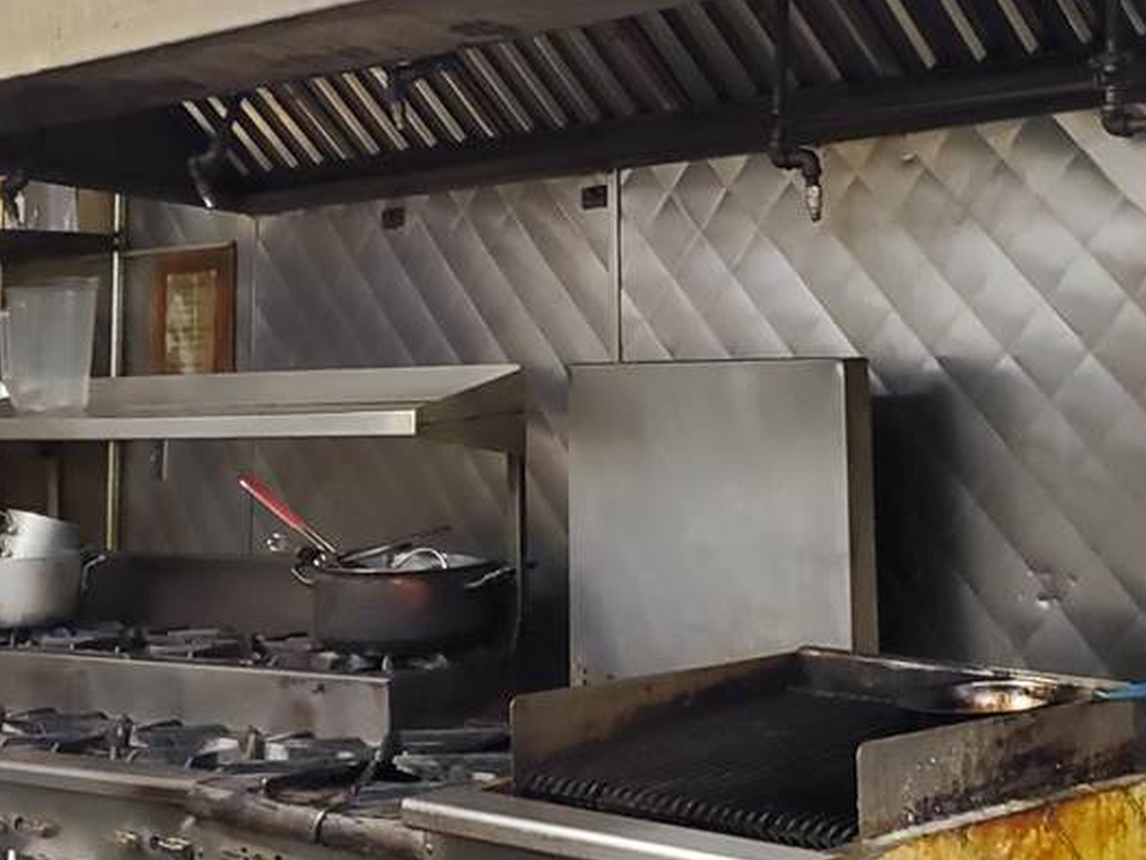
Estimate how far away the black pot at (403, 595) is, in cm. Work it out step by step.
Opposite edges: (309, 607), (512, 596)
True size ≈ 34.0 cm
Apparent size = sqrt((512 - 309)^2 + (607 - 596)^2) = 203 px
Focal length ≈ 2090 px
Depth = focal length * true size / apparent size = 2090 * 34.0 / 203 = 350.0 cm
